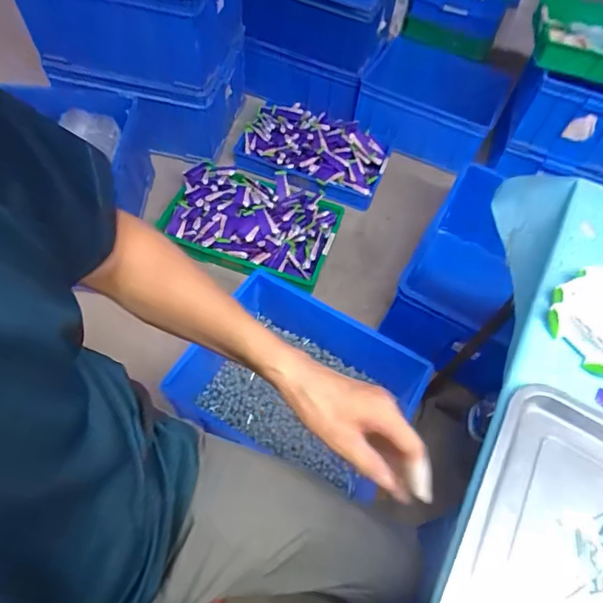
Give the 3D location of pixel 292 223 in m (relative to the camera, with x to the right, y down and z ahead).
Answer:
(-0.028, -0.246, 1.399)

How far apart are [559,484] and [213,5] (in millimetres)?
1400

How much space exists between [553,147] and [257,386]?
1.28 metres

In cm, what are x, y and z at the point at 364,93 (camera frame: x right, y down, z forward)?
(23.9, -77.3, 166.2)

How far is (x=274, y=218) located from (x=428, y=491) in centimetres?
108.9

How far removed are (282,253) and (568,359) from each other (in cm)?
94.5

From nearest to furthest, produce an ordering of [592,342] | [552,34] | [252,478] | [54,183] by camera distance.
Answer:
1. [54,183]
2. [592,342]
3. [252,478]
4. [552,34]

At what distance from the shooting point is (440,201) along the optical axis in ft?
5.03

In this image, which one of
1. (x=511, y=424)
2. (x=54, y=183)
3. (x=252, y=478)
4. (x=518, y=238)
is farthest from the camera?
(x=518, y=238)

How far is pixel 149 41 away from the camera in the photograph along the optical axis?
127.4cm

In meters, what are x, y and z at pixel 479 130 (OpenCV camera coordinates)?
(0.652, -0.621, 1.613)

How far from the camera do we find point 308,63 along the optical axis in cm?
164.9

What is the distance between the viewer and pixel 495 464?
16.56 inches

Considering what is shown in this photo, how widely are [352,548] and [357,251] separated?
113.1 cm

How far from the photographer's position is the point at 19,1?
1199mm

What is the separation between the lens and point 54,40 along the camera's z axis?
1.25m

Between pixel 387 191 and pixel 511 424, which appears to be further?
pixel 387 191

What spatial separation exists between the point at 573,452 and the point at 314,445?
744 mm

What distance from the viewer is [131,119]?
1405mm

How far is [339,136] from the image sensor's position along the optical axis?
5.228ft

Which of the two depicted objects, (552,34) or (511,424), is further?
(552,34)

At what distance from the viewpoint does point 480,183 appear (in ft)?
4.59

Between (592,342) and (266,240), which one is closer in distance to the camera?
(592,342)
